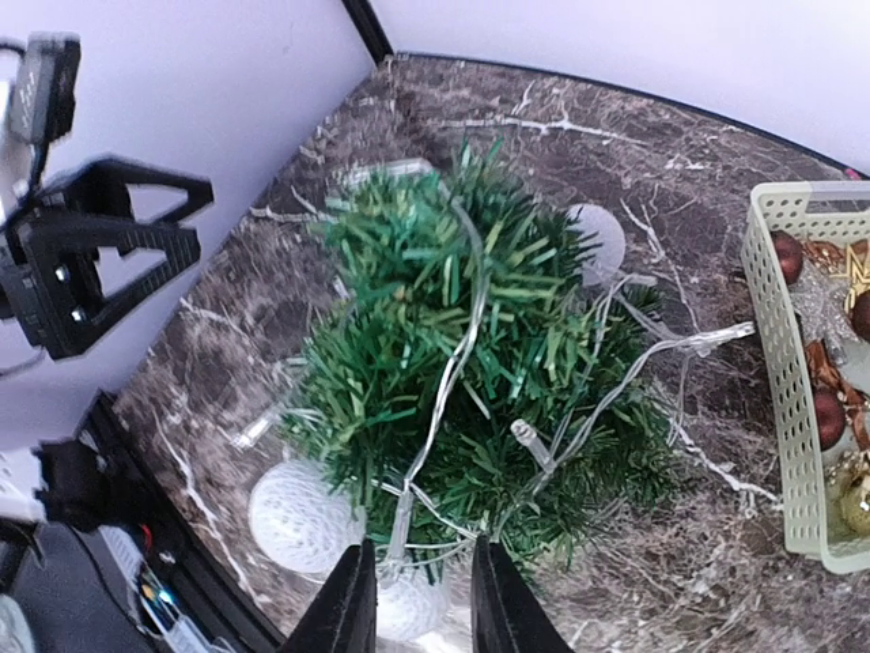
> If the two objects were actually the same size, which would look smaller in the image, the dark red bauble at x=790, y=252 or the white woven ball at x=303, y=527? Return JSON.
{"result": "the dark red bauble"}
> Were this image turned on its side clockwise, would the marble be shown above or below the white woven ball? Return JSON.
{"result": "below"}
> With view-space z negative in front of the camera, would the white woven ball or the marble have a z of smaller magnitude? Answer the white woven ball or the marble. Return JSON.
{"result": "the white woven ball"}
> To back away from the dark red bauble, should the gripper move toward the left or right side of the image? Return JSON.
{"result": "left"}
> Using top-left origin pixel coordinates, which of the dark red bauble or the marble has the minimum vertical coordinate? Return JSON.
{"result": "the dark red bauble"}
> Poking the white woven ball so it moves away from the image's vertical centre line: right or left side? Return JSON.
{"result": "right"}
